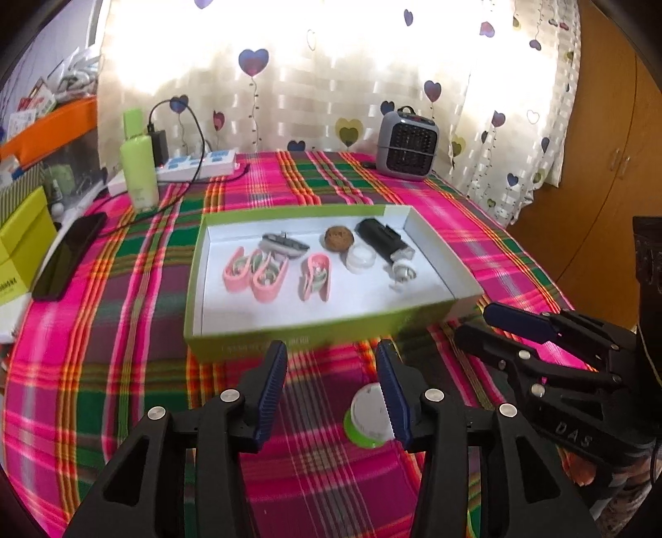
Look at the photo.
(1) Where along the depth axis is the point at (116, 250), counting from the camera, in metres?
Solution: Somewhere near 0.224 metres.
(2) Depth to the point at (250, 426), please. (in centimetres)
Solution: The point at (250, 426) sits about 6.7 centimetres away.
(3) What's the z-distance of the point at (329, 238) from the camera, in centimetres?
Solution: It's roughly 25.0 centimetres from the lens.
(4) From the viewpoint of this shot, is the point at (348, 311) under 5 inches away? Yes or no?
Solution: No
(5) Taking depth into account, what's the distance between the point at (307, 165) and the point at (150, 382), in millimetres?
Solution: The distance is about 430 millimetres.
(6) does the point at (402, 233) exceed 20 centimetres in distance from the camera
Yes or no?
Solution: Yes
